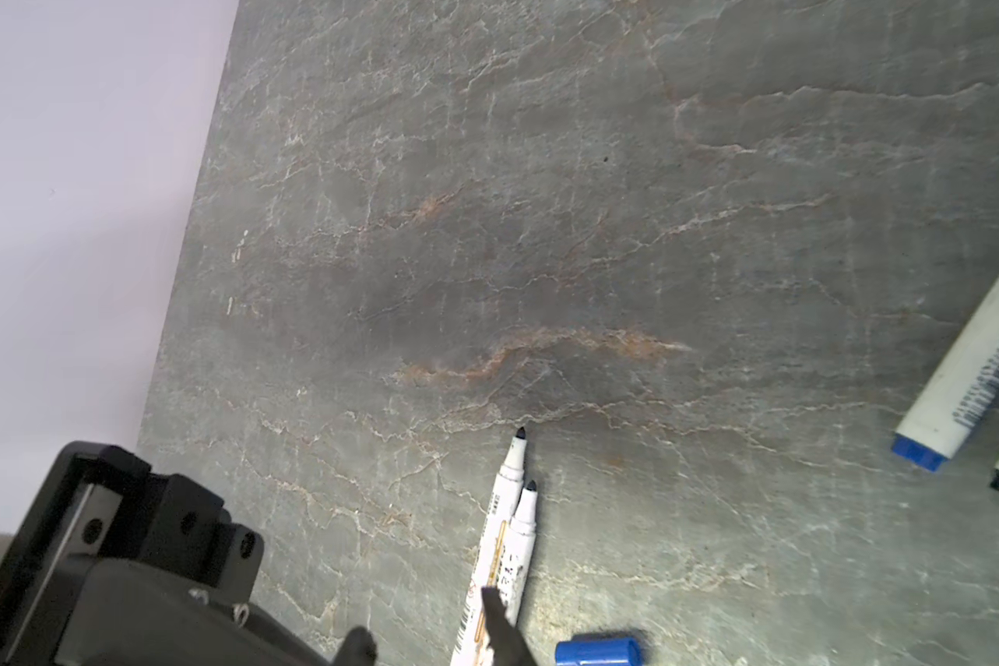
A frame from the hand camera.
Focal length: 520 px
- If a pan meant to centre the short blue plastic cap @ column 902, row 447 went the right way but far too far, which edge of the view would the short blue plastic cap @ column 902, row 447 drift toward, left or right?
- left
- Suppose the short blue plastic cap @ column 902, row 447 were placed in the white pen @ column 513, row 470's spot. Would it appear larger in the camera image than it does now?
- no
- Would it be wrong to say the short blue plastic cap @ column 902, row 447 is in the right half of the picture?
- no
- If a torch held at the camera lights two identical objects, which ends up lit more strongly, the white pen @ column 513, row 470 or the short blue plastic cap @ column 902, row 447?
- the short blue plastic cap
